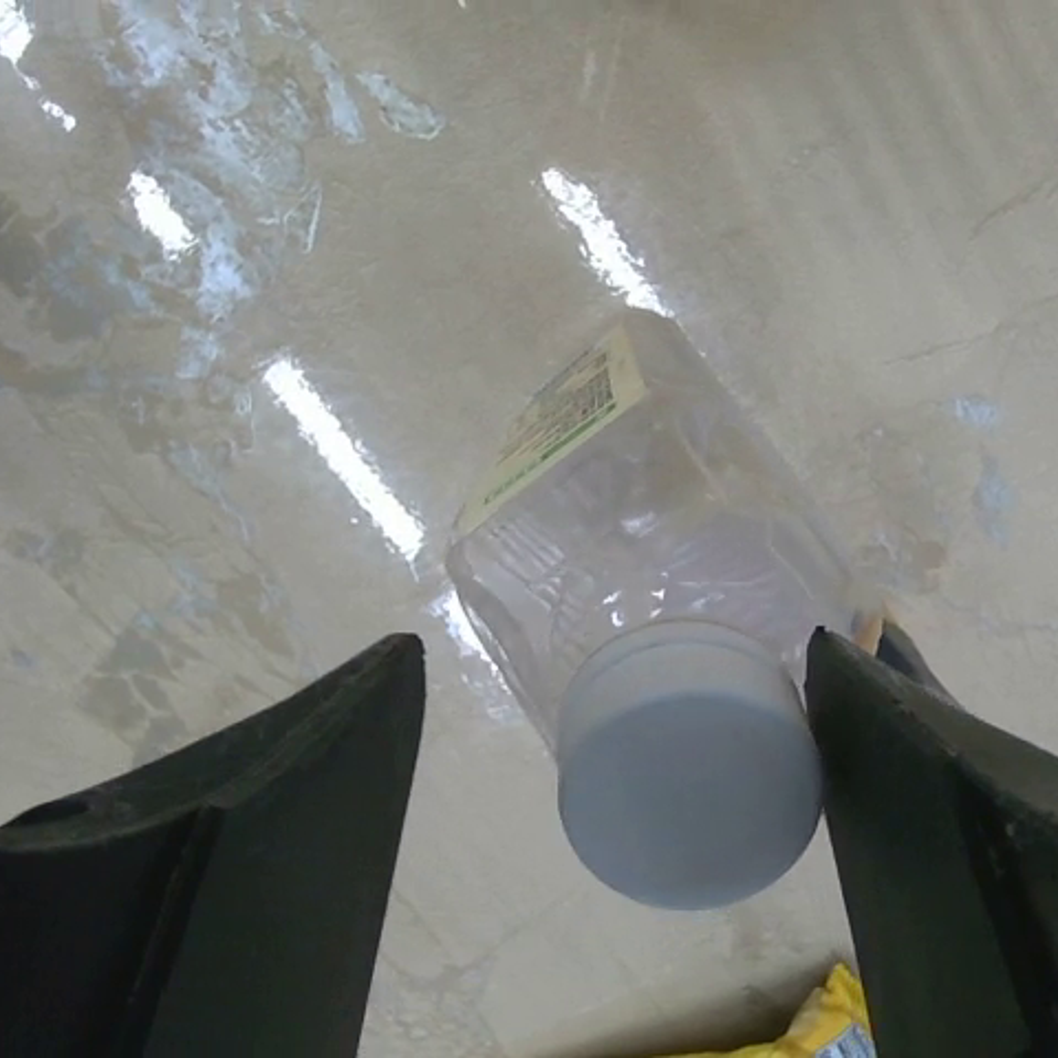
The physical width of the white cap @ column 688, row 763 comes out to 4 cm.
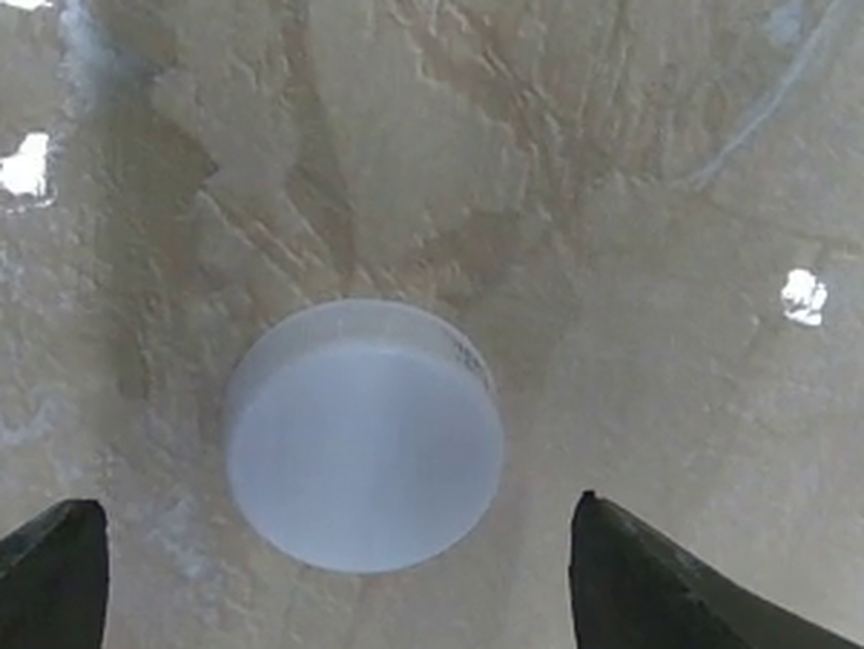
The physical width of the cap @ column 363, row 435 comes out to 4 cm.
